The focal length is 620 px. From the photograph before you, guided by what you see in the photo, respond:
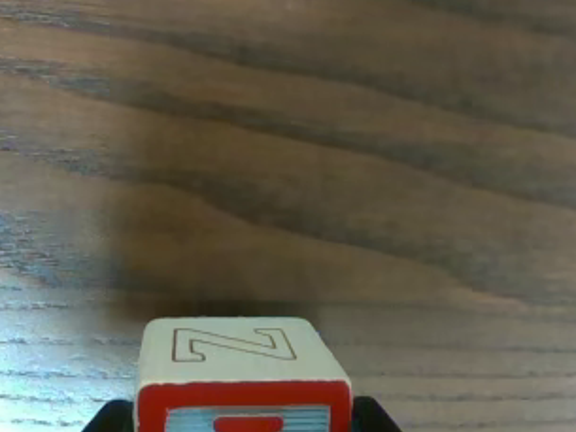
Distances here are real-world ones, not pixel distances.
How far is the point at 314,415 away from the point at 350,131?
0.181 ft

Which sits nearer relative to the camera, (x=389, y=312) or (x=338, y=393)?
(x=338, y=393)

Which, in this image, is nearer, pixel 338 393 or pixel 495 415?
pixel 338 393

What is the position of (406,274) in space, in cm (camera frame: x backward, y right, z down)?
(-12.4, 2.3, 1.2)

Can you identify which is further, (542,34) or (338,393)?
(542,34)

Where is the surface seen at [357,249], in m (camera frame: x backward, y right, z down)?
(-0.121, 0.013, 0.007)

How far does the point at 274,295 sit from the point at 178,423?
0.04 meters

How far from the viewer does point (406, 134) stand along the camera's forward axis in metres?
0.12

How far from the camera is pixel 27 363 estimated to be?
0.11 metres

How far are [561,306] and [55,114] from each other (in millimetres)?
108

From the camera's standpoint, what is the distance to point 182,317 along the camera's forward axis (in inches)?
4.57

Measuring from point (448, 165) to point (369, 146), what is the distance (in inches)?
0.65

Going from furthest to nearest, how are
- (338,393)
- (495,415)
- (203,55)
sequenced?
(495,415) > (203,55) > (338,393)

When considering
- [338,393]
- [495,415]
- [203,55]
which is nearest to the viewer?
[338,393]

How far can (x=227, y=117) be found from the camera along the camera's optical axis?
0.11 metres

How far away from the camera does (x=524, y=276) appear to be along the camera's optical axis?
0.13 metres

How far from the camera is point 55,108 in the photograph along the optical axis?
0.11 m

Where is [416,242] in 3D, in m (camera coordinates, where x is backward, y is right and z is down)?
(-0.123, 0.025, 0.005)

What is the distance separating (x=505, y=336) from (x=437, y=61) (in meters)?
0.06

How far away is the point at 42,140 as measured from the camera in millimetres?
107

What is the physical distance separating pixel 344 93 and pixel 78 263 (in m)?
0.06

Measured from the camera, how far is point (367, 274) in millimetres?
122

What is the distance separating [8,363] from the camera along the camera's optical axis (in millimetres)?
111
